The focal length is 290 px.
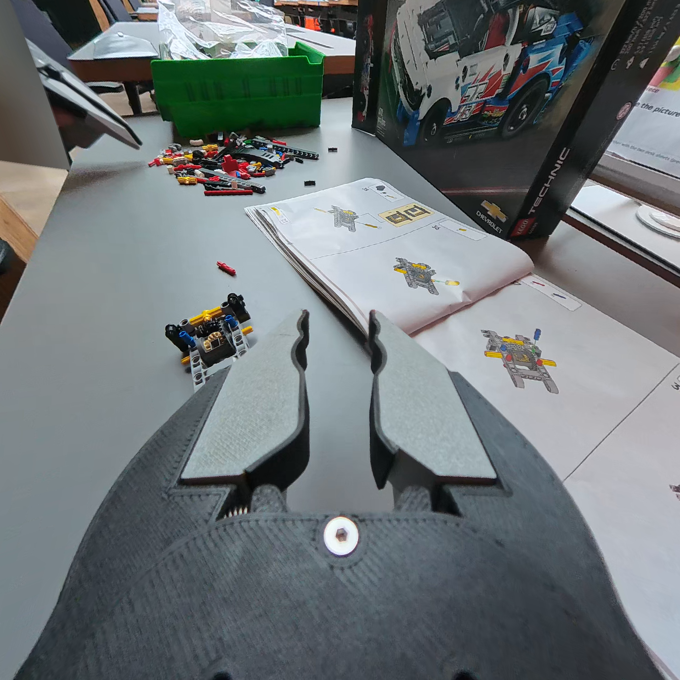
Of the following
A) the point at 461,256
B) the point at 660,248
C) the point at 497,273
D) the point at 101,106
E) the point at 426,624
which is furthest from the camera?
the point at 101,106

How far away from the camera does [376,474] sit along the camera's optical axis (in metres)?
0.15

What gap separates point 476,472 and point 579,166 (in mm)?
338

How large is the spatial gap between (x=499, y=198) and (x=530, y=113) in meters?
0.07

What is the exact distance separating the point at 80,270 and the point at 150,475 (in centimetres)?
31.9

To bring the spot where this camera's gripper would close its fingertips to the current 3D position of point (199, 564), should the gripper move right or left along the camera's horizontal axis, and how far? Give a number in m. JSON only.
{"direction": "left", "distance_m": 0.022}

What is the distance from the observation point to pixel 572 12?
0.697ft

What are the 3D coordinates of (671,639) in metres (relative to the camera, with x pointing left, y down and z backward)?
(-0.141, 0.127, -0.121)

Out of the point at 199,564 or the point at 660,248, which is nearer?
the point at 199,564

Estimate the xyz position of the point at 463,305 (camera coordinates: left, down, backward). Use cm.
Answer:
(-10.5, -2.9, -24.3)

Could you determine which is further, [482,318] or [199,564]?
[482,318]

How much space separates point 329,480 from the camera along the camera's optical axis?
0.16 metres

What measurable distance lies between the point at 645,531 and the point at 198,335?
0.29 metres

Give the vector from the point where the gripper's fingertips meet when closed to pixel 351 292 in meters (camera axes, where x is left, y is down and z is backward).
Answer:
(-0.010, -0.026, -0.087)

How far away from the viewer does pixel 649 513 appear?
151 mm

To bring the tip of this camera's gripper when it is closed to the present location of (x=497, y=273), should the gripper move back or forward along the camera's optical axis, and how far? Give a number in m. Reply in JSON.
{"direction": "forward", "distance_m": 0.109}

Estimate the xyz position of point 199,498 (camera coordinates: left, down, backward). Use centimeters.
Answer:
(2.9, 3.3, -5.9)

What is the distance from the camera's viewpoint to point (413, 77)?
1.320 feet

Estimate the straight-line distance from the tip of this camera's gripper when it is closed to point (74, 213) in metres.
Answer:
0.40

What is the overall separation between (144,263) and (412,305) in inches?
10.47

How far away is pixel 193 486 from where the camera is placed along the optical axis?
6.2 cm

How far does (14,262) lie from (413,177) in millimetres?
524

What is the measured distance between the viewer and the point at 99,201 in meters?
0.37

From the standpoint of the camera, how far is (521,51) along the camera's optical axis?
0.26 meters

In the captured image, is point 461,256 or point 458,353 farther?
point 461,256

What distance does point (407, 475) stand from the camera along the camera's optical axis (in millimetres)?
68

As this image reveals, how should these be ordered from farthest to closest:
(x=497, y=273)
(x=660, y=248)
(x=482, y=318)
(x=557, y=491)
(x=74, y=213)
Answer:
(x=74, y=213)
(x=660, y=248)
(x=497, y=273)
(x=482, y=318)
(x=557, y=491)
